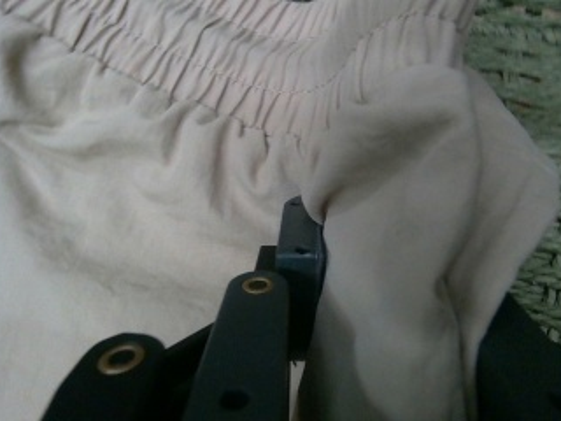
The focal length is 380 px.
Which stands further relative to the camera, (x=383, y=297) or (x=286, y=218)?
(x=286, y=218)

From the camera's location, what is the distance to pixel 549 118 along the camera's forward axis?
124 mm

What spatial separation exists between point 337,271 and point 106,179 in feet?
0.25

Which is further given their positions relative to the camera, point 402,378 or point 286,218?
point 286,218

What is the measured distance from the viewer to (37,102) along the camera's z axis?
0.11m

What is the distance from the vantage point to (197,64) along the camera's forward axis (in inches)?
4.28

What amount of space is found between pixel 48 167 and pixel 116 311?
0.05 m

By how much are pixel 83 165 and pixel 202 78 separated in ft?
0.14

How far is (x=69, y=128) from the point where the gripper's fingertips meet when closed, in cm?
8.2

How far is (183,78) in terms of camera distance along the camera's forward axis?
11.0 centimetres

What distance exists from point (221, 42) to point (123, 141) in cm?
3.9

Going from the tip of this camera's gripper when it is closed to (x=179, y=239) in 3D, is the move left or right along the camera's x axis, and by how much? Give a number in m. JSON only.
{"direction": "left", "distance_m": 0.043}

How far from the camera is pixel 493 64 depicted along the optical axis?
0.446ft

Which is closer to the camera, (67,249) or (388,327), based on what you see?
(388,327)

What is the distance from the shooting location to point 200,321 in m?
0.10

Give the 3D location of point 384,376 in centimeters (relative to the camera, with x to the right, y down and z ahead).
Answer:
(1.7, 2.8, 6.2)

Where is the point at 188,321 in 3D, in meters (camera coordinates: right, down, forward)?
(-0.023, 0.029, 0.099)

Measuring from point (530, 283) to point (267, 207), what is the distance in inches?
3.30

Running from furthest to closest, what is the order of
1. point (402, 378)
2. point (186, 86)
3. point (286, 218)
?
point (186, 86) > point (286, 218) > point (402, 378)

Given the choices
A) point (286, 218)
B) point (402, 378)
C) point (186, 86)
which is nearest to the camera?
point (402, 378)

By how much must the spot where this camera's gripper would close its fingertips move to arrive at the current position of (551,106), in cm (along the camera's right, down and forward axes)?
(7.7, -4.3, 1.3)

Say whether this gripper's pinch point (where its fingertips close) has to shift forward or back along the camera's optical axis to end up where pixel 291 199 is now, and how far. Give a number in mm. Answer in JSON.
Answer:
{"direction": "back", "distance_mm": 20}

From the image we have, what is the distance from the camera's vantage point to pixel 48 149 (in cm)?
11.5

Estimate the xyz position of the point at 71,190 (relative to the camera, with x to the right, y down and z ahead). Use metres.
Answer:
(-0.061, -0.006, 0.115)

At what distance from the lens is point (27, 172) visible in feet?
0.39

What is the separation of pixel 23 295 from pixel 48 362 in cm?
2.1

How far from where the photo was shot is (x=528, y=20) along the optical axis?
135 millimetres
